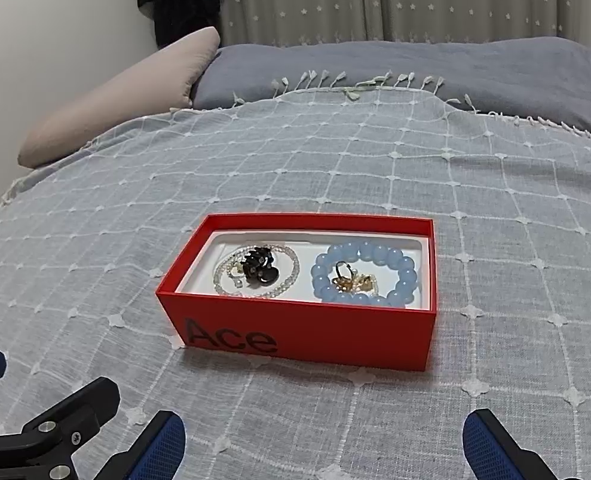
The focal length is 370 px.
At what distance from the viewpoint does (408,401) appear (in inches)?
7.82

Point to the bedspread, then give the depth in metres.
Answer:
[503,226], 0.332 metres

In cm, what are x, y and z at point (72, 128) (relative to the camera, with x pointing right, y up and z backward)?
(-61.1, 33.5, -85.5)

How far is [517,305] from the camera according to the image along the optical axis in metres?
0.25

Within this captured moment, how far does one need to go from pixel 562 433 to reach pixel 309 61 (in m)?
0.92

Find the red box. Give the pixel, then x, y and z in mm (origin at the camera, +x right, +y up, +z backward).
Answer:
(306, 331), at (6, -55, -218)

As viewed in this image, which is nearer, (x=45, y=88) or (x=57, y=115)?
(x=57, y=115)

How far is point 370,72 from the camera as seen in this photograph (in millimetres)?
744

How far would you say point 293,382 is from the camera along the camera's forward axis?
22.4 centimetres

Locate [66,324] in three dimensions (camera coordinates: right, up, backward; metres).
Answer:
(-0.230, -0.071, -0.310)

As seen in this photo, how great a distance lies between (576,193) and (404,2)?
206.5 centimetres

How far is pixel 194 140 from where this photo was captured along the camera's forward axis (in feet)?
2.27

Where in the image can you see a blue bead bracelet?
[364, 274]

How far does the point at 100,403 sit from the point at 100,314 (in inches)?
8.15

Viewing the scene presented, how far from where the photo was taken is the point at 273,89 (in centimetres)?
81.5

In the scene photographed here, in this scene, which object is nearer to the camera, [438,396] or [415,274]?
[438,396]

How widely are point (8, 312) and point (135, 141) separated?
1.627ft

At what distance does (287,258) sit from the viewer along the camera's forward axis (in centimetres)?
27.4

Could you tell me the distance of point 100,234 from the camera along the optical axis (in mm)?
447

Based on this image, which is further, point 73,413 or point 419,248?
point 419,248
